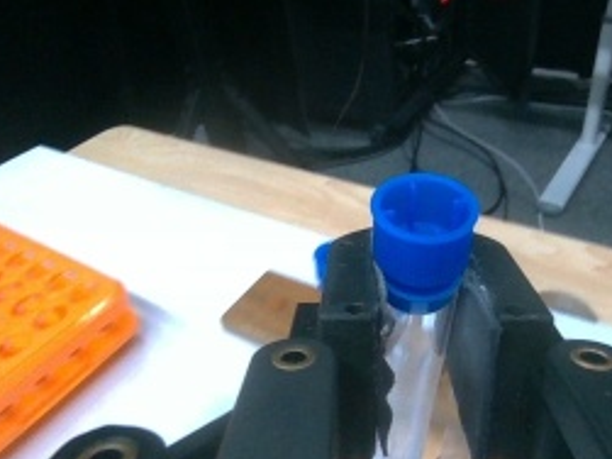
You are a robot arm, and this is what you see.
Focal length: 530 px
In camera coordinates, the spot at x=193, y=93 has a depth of 1.6m.
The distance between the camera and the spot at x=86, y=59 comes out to 1.4m.
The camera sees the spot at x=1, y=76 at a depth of 1.2m.
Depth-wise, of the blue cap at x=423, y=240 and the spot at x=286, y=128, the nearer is the blue cap at x=423, y=240.
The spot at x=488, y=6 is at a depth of 1.7m.
